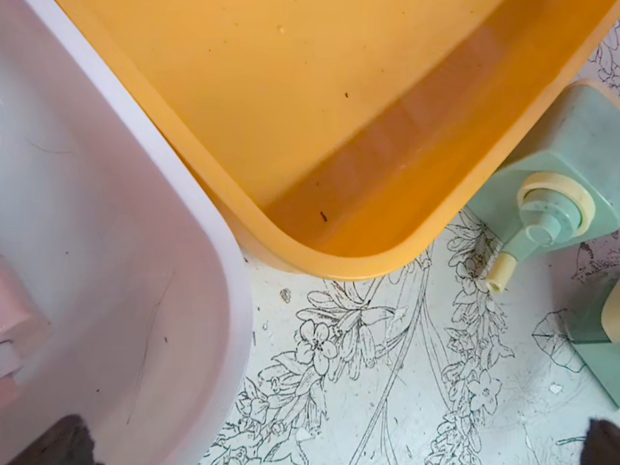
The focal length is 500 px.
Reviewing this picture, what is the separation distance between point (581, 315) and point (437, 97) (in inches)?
5.86

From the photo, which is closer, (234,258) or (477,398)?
(234,258)

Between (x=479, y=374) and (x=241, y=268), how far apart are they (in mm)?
162

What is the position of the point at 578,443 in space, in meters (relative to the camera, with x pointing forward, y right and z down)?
(0.279, 0.147, 0.106)

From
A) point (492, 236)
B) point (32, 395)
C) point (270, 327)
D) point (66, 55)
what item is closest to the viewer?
point (66, 55)

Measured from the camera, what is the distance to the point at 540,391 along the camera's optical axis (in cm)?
27.9

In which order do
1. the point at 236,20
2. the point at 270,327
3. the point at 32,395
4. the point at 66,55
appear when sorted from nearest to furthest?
the point at 66,55 → the point at 32,395 → the point at 270,327 → the point at 236,20

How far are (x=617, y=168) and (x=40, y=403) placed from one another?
265 millimetres

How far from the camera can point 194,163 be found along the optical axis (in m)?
0.172

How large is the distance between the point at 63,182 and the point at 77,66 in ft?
0.226

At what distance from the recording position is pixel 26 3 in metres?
0.166

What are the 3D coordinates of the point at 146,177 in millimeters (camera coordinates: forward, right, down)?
(179, -57, -20)

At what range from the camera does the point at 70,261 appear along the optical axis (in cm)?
21.7

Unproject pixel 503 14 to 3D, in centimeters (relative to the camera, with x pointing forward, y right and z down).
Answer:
(33.1, 13.8, -14.6)

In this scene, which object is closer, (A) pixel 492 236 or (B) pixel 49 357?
(B) pixel 49 357

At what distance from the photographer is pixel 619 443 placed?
87mm

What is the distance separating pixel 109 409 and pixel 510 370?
0.199m

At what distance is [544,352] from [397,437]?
103 millimetres

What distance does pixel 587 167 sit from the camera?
221mm

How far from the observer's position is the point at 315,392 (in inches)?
9.46

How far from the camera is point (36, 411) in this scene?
204 mm

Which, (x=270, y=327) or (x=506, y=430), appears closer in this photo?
(x=270, y=327)

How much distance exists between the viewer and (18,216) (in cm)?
21.5
